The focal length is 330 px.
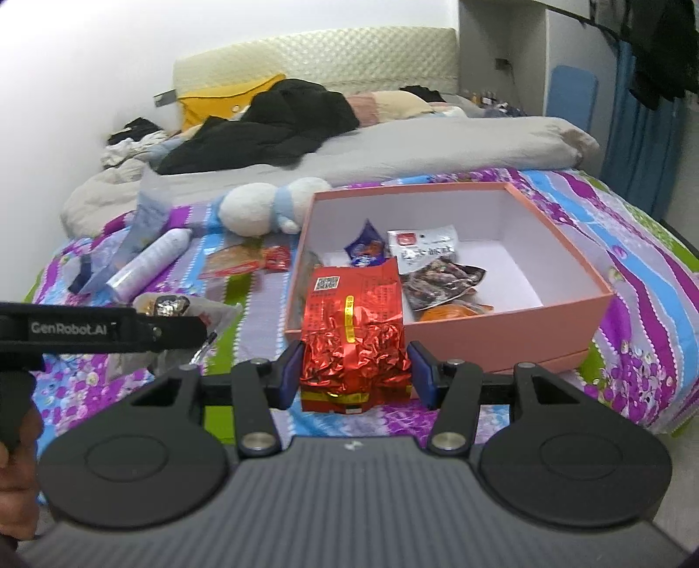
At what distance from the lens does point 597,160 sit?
5.997 feet

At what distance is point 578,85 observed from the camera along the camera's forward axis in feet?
4.082

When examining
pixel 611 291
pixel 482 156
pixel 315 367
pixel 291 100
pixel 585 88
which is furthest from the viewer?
pixel 585 88

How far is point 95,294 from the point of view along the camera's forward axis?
0.496 meters

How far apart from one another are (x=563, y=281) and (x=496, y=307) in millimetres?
107

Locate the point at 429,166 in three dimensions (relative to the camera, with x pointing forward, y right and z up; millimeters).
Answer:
(750, 180, 253)

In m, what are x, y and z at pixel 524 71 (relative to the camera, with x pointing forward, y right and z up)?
(1.621, 1.110, 1.307)

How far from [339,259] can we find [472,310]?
258 millimetres

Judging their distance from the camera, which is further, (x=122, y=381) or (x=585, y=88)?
(x=585, y=88)

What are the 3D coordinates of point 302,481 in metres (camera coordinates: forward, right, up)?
(0.046, -0.009, -0.036)

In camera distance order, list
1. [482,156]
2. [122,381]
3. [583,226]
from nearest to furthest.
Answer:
[122,381], [583,226], [482,156]

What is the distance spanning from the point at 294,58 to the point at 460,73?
1.082m

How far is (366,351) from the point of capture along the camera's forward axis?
0.135m

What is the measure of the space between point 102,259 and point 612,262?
989mm

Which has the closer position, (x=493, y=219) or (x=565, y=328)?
(x=565, y=328)

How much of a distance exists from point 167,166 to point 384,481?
1.083 meters

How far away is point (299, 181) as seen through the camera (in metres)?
0.595

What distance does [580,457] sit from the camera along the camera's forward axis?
43 millimetres

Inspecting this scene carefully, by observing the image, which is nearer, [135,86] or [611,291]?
[611,291]

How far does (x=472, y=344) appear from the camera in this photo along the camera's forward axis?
0.281 meters

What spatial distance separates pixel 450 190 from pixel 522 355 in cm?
30.9

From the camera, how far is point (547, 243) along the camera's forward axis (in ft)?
1.306

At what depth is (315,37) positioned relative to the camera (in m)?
1.580
